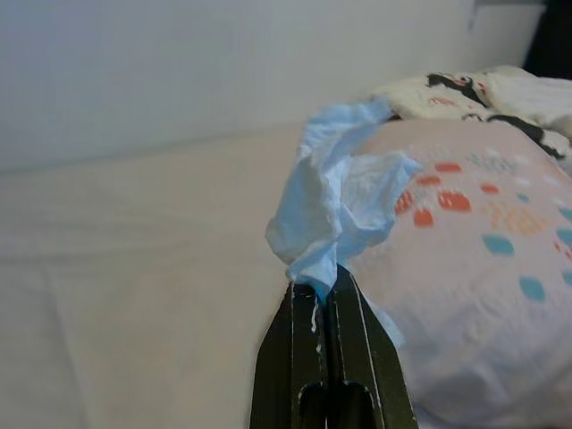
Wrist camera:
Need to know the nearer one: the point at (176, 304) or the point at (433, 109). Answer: The point at (176, 304).
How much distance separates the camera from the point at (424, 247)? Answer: 34.9 cm.
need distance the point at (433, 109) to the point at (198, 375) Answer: 87.7 cm.
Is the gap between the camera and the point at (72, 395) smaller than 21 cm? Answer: No.
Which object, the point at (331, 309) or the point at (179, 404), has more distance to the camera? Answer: The point at (179, 404).
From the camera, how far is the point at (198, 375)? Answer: 36.7 cm.
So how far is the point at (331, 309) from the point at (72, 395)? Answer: 37.7 cm.
